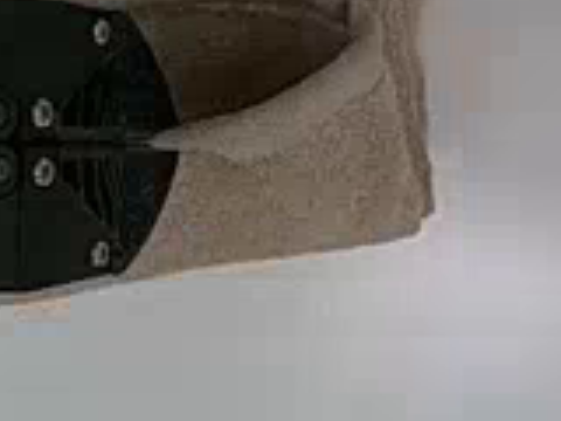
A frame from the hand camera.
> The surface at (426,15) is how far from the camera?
29.3 centimetres from the camera.
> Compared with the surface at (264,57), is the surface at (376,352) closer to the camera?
No
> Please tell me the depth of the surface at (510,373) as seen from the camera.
Close to 41.3 centimetres.
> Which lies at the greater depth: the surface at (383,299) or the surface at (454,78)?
The surface at (383,299) is the farther one.
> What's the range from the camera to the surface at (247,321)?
The camera is 36.8 centimetres from the surface at (247,321).
